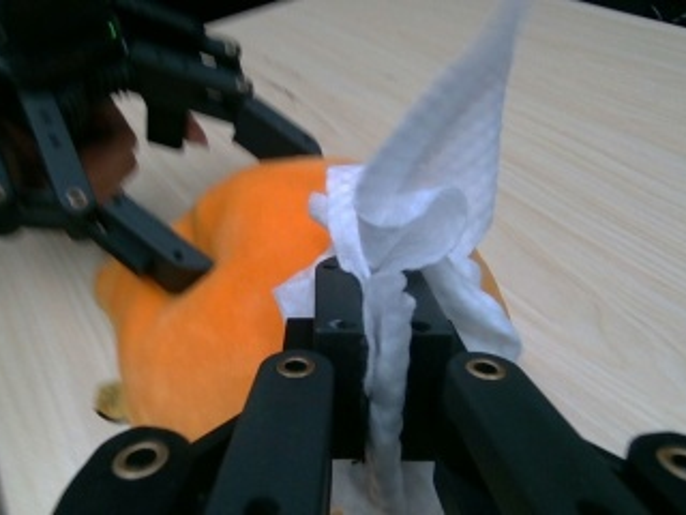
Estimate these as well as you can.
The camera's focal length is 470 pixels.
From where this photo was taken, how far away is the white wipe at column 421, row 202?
9.9 cm
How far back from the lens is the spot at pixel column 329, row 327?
7.6 cm
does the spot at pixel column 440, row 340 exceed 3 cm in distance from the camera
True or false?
true
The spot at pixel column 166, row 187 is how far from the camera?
30.1 cm
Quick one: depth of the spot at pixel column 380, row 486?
7.9 cm
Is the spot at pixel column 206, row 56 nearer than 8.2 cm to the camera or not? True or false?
false
